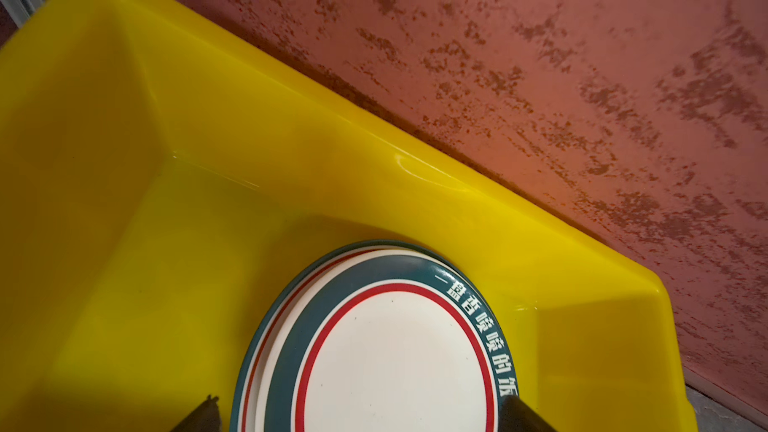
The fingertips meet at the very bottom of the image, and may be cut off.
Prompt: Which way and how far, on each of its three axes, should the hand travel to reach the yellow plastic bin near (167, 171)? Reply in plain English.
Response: The move is 11.9 cm to the left, 4.9 cm up and 12.1 cm forward.

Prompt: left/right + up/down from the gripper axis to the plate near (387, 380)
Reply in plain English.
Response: The sideways and vertical offset from the gripper's axis to the plate near (387, 380) is 1.9 cm to the right and 6.5 cm down.

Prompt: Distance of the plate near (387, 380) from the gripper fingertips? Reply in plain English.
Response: That's about 9.6 cm.

